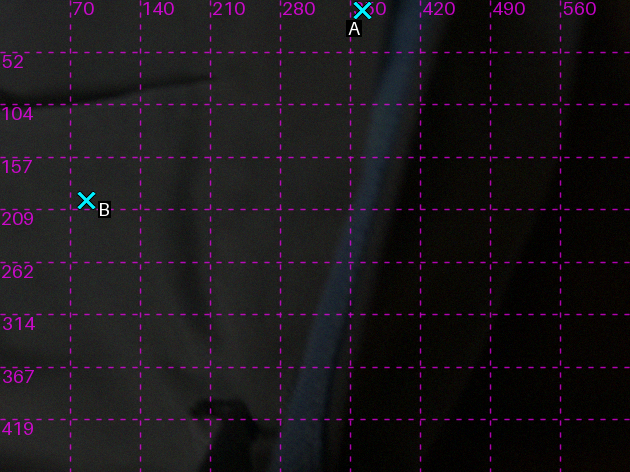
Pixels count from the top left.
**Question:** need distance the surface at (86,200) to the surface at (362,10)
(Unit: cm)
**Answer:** 10.8

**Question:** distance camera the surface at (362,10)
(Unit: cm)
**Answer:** 14.2

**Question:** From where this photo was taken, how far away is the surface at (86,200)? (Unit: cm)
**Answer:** 18.1

